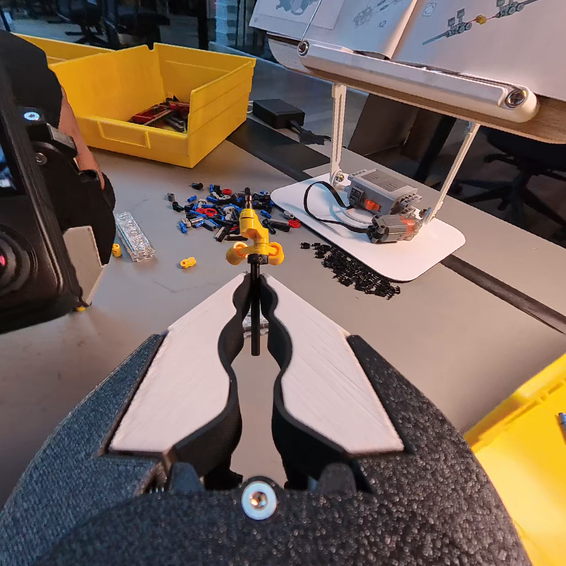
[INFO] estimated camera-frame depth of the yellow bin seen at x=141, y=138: 43.4 cm.
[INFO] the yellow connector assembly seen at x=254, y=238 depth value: 14.5 cm.
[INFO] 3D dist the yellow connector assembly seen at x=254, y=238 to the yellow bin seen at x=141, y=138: 39.3 cm.
